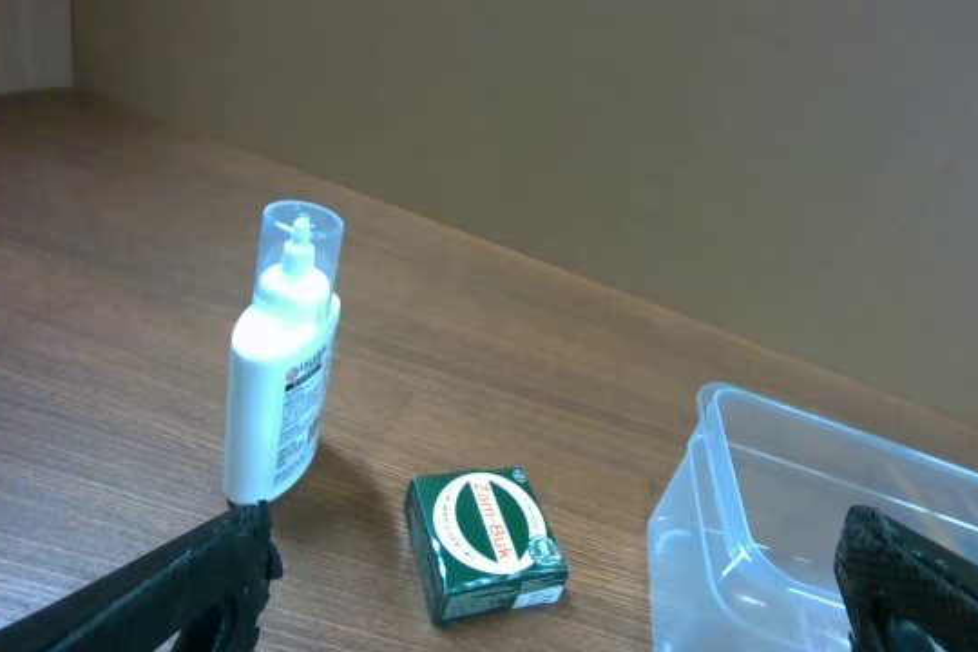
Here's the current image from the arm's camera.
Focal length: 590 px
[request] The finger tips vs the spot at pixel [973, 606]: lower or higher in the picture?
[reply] higher
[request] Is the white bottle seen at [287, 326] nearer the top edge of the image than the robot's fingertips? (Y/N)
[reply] Y
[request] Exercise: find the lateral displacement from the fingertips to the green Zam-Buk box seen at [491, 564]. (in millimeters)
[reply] 29 mm left
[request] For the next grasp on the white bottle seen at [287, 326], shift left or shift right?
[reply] left
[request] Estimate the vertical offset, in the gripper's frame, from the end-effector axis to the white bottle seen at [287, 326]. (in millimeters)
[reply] 29 mm down
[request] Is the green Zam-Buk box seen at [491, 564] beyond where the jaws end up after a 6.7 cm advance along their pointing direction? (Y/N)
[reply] Y
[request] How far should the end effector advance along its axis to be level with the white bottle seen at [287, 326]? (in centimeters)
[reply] approx. 14 cm
